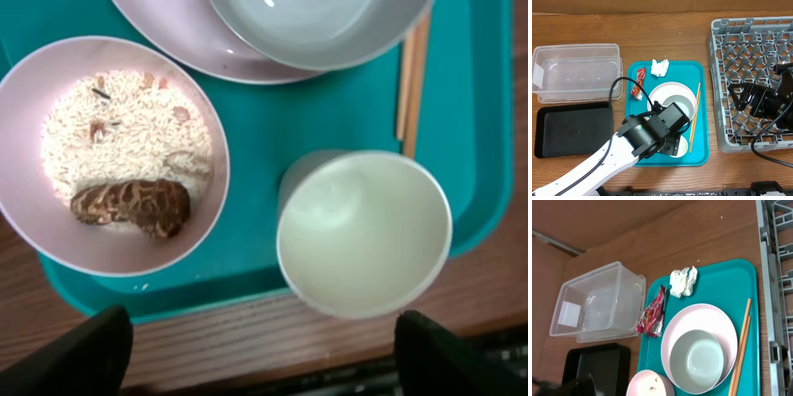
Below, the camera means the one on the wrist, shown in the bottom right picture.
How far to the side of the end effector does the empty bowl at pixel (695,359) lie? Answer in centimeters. 1 cm right, approximately.
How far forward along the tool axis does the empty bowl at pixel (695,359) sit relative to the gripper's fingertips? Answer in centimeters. Looks like 28 cm.
